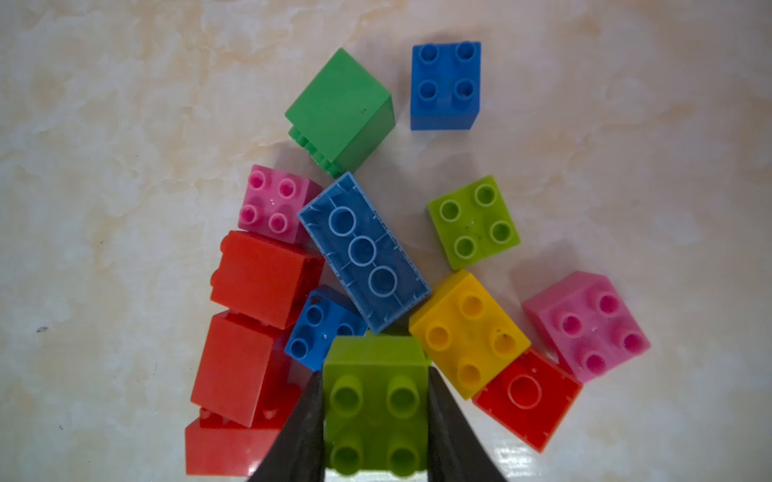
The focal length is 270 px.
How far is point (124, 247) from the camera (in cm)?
16.9
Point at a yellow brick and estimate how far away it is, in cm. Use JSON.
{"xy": [469, 333], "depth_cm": 10.2}
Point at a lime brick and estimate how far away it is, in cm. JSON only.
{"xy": [376, 401], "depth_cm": 8.1}
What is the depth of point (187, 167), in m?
0.17
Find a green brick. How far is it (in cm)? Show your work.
Position in the image: (342, 109)
Opposite edges: (309, 152), (374, 78)
Size in the image = √((374 − 309)² + (152 − 78)²) = 98 px
Physical size ≈ 4.5 cm
Depth = focal length × physical size / size in the image = 270 × 4.5 / 98 = 12.4 cm
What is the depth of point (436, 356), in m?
0.10
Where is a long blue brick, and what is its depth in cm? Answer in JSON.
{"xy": [363, 250], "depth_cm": 12.9}
